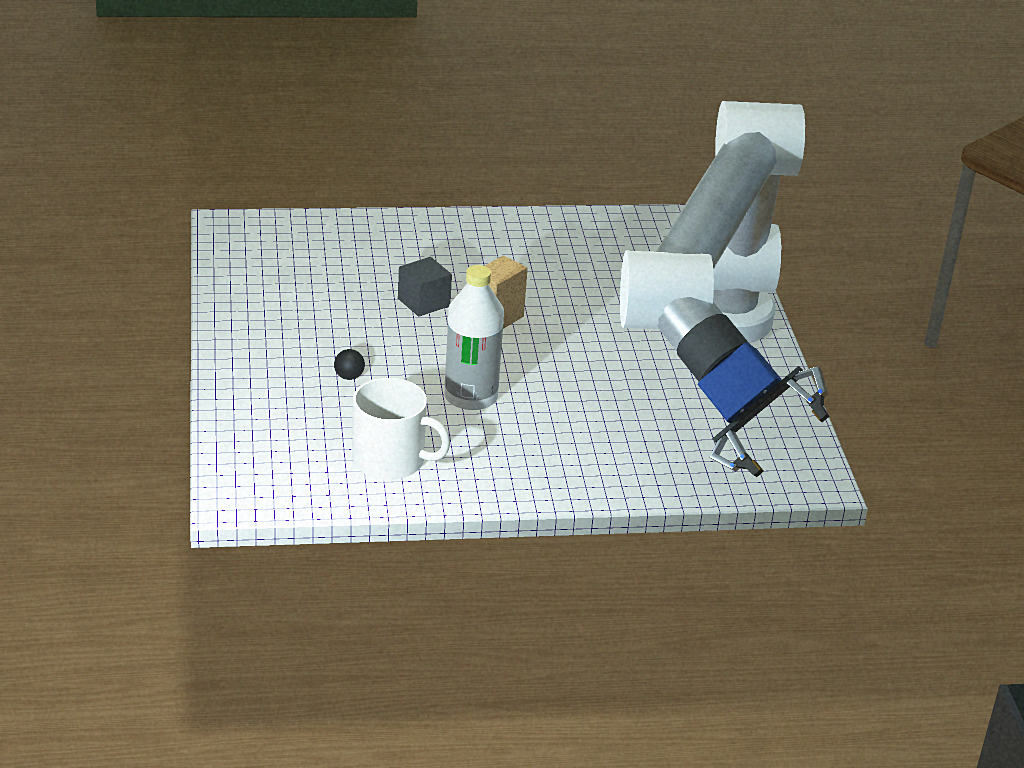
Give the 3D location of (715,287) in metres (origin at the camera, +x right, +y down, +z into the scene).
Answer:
(0.271, -0.129, 2.706)

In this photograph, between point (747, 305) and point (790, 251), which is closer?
point (747, 305)

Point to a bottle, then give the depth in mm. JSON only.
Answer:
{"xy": [474, 343], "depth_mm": 2516}

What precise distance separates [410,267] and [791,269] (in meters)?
1.887

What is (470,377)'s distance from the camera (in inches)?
100.26

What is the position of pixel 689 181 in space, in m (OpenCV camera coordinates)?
(0.416, -0.475, 4.762)

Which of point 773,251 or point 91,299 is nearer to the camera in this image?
point 773,251

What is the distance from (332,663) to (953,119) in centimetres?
250.0

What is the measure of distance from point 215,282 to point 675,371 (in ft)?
2.105

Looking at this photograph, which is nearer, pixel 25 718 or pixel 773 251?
pixel 773 251

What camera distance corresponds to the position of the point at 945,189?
4.807 metres

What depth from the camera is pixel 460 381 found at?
8.380 feet

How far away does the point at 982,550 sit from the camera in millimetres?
3718

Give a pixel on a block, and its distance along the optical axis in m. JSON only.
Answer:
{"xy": [424, 286], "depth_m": 2.718}

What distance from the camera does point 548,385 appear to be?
263.0 centimetres

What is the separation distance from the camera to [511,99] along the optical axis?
5040 millimetres

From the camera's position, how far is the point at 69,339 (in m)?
4.082

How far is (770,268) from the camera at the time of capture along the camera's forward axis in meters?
2.680

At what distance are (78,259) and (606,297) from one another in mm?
1851
